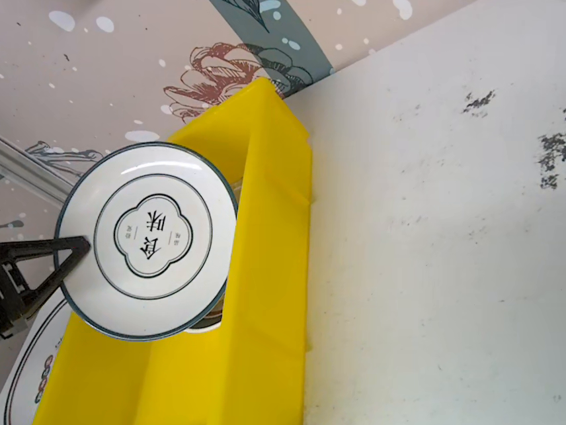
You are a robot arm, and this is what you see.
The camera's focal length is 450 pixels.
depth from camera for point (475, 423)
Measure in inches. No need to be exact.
Roughly 10 in.
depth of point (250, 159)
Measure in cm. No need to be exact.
The depth is 39 cm.
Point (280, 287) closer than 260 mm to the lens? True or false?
false
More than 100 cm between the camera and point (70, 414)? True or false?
false
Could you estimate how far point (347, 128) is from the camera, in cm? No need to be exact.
It's roughly 49 cm from the lens.
